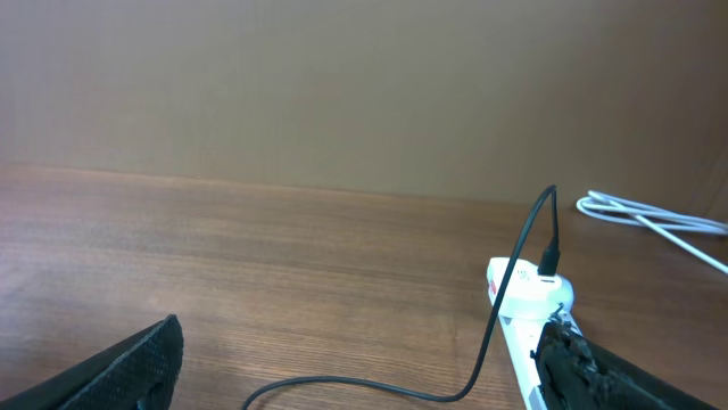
Input: If we only count the gripper's forward direction, how far is the socket at pixel (526,298) from the fingertips?
a: 15.6 inches
b: 7.7 inches
Output: b
